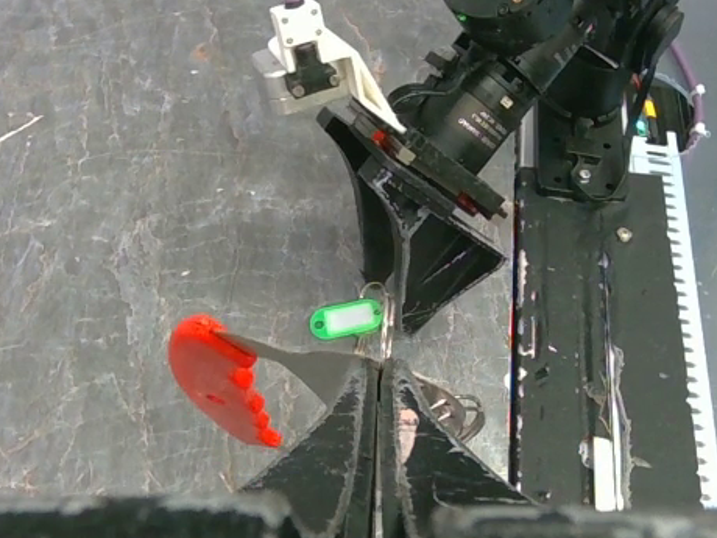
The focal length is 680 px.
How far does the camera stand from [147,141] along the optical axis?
521 mm

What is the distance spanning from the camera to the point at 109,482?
39.2cm

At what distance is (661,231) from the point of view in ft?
1.604

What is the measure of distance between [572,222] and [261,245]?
0.228 metres

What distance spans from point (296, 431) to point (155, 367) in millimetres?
100

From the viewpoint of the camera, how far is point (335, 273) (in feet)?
1.533

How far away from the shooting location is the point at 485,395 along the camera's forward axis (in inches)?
16.77

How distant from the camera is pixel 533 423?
41.7 centimetres

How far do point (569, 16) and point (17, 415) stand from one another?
1.248ft

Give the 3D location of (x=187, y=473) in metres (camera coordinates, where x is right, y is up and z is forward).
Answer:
(-0.100, -0.120, 0.396)

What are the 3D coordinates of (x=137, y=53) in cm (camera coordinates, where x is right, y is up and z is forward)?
(-18.1, 17.7, 56.8)

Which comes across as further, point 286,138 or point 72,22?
point 72,22

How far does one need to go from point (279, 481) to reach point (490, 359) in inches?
14.49

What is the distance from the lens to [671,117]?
1.814 feet

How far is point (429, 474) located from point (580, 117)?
0.489 m

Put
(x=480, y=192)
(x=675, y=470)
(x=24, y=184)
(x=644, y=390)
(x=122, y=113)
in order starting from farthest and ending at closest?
(x=122, y=113) > (x=24, y=184) > (x=644, y=390) > (x=675, y=470) > (x=480, y=192)

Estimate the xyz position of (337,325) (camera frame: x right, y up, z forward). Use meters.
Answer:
(-0.013, -0.037, 0.441)

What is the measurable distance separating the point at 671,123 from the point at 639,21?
0.157m

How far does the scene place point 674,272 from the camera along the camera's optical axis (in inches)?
18.53

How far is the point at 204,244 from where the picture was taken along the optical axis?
47.6 centimetres

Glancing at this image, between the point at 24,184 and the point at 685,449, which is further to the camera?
the point at 24,184

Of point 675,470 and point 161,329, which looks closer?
point 675,470

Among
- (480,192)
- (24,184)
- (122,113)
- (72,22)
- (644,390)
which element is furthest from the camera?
(72,22)
